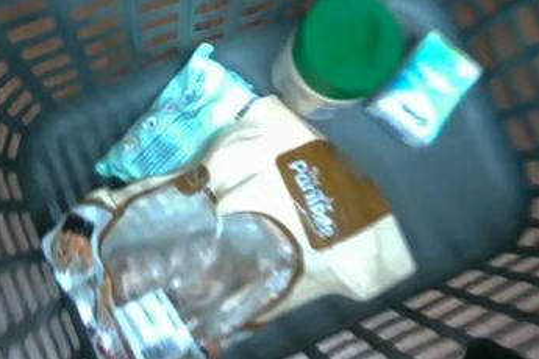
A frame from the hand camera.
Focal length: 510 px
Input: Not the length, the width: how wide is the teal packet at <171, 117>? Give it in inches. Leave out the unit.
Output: 1.9
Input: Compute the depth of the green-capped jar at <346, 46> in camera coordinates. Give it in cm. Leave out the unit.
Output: 32.2
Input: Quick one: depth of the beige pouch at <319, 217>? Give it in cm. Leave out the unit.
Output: 32.8
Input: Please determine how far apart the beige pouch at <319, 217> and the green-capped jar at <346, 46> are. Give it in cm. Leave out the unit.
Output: 11.1
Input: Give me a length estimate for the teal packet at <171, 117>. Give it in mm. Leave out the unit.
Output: 111
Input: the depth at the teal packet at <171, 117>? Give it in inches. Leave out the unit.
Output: 13.9
